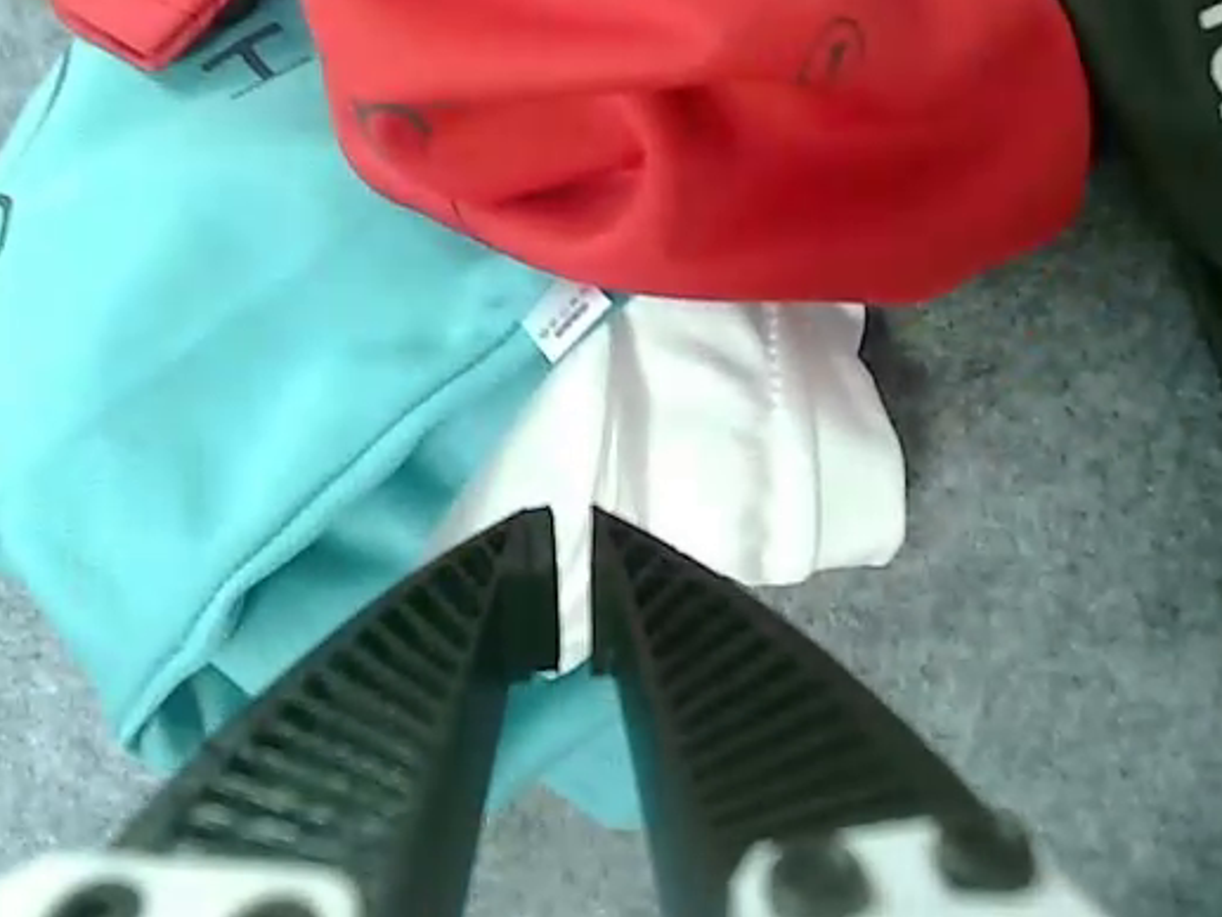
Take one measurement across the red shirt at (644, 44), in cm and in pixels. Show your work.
Physical span ≈ 18.2 cm
Opposite edges: (105, 44), (1074, 44)
Span in the image = 1074 - 105 = 969 px
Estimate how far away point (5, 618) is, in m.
0.272
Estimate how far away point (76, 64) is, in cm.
22.1
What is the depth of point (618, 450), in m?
0.196
